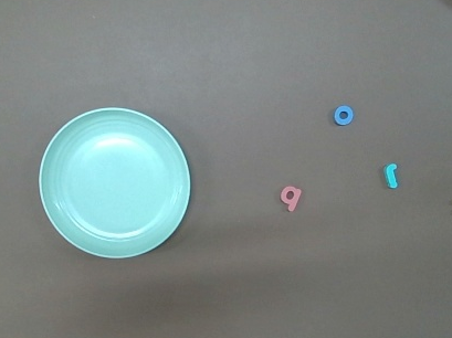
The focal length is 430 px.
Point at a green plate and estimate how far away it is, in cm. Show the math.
Position in the image: (114, 182)
Endpoints: (39, 182), (190, 182)
Size in pixels = 190 - 39 = 151 px
Actual size ≈ 19.8 cm
Distance = focal length * actual size / size in pixels = 430 * 19.8 / 151 = 56.4 cm
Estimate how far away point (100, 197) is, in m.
0.582
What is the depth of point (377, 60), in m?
0.556
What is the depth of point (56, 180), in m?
0.573
